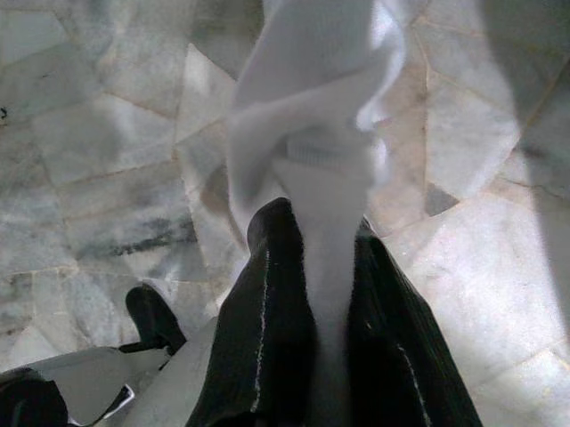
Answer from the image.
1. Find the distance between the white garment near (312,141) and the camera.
8.6 centimetres.
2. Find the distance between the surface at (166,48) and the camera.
69.7 centimetres.
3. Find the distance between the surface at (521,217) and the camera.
59.6 centimetres.
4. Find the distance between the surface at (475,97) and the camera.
60.3 centimetres.
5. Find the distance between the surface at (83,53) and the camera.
72.9 centimetres.
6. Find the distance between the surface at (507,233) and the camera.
60.0 centimetres.
